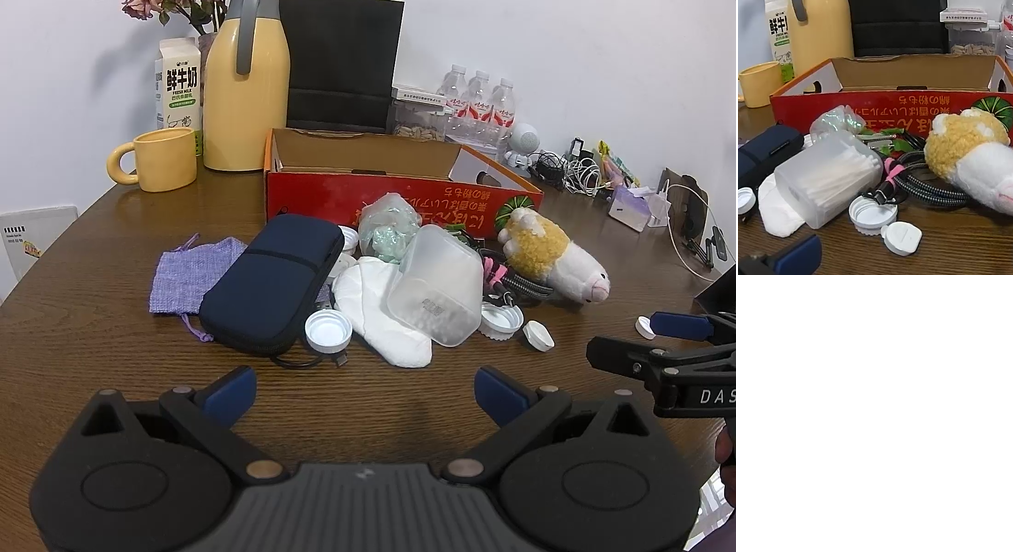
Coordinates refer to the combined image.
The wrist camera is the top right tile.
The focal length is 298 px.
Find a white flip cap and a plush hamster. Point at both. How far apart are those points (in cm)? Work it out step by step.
White flip cap: pixel (903, 238), depth: about 22.2 cm
Plush hamster: pixel (991, 166), depth: about 22.9 cm
Gap across the image: about 8.8 cm
Depth gap = 22.9 - 22.2 = 0.7 cm
Straight-line distance = sqrt(gap across the image^2 + depth gap^2) = sqrt(8.8^2 + 0.7^2) = 8.8 cm
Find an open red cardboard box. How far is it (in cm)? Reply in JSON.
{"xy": [895, 114], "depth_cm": 35.1}
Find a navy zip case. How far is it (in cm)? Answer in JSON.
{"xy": [751, 158], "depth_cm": 29.0}
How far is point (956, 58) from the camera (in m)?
0.519
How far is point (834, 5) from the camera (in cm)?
51.3
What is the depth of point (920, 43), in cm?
62.7
